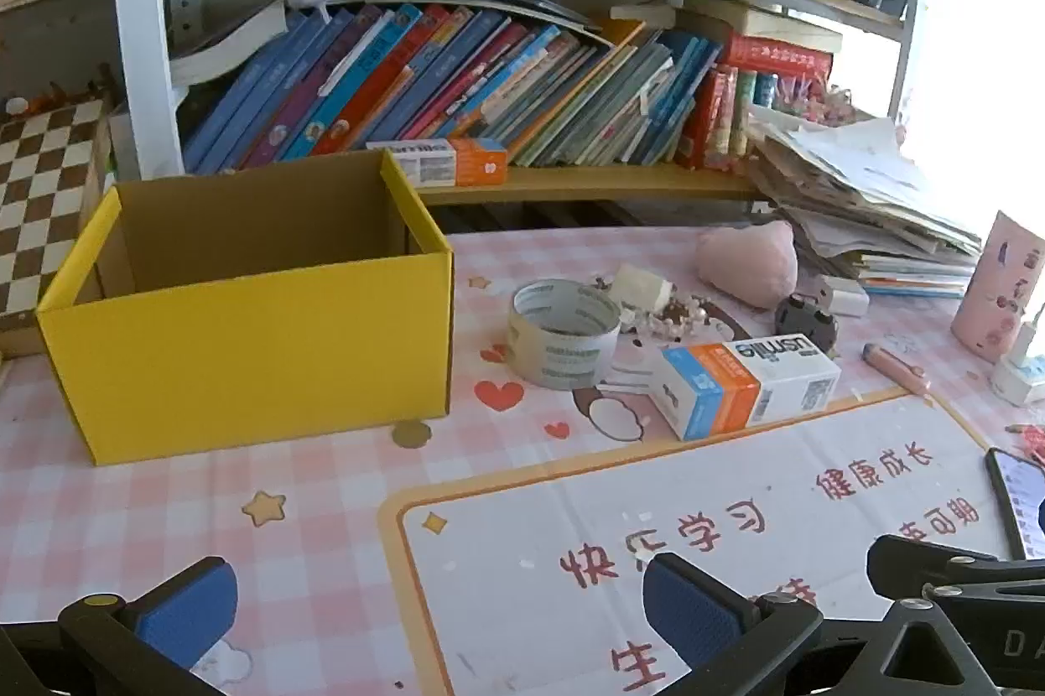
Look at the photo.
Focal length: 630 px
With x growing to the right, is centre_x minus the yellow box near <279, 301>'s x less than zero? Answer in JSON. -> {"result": "no"}
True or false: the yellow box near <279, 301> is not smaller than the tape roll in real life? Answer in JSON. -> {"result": "true"}
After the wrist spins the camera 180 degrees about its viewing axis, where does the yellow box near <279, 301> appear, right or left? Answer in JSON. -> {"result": "right"}
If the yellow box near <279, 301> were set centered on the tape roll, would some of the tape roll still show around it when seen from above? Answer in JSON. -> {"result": "no"}
